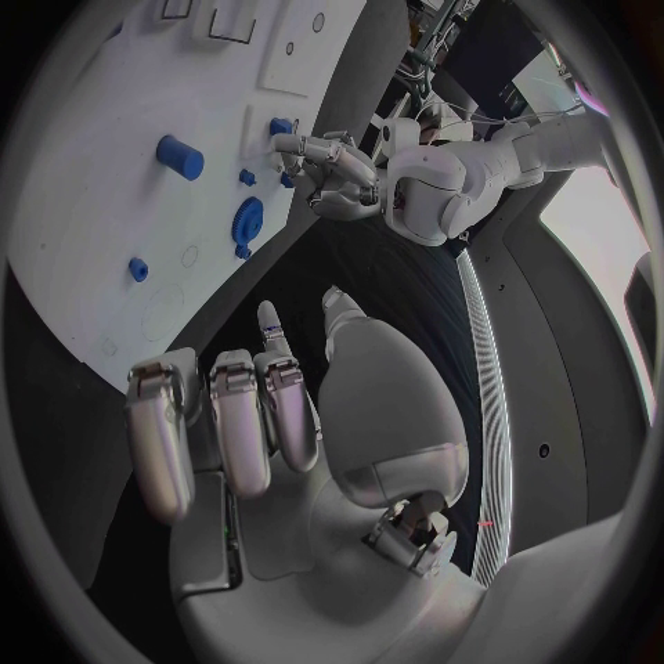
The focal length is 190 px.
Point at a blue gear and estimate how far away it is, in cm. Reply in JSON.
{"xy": [248, 222], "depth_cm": 23.2}
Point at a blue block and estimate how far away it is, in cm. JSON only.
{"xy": [186, 155], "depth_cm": 7.4}
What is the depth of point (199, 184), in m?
0.14
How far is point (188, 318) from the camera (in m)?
0.23
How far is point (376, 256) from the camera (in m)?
1.28
